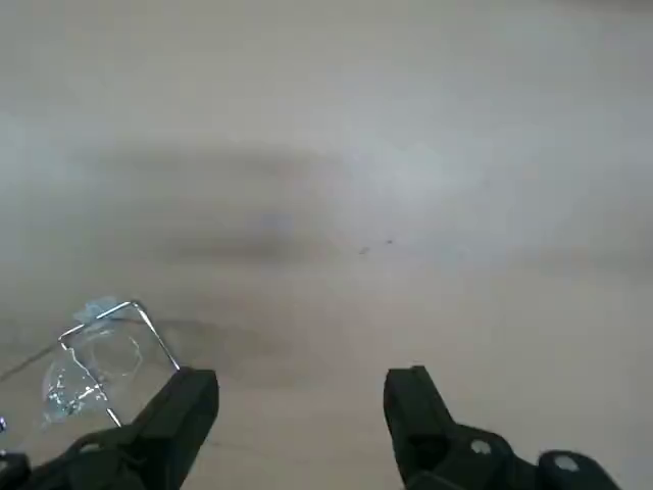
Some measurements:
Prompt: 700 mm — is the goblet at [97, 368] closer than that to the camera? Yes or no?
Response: Yes

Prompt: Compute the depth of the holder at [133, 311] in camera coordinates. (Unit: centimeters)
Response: The camera is 51.1 cm from the holder at [133, 311].

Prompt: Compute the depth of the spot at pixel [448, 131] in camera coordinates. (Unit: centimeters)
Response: The camera is 48.2 cm from the spot at pixel [448, 131].

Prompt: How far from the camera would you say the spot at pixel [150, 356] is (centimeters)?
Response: Approximately 52.4 cm.

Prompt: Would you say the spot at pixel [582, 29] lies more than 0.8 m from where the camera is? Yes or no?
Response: No

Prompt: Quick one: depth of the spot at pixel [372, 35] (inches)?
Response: 18.0 in from the camera.

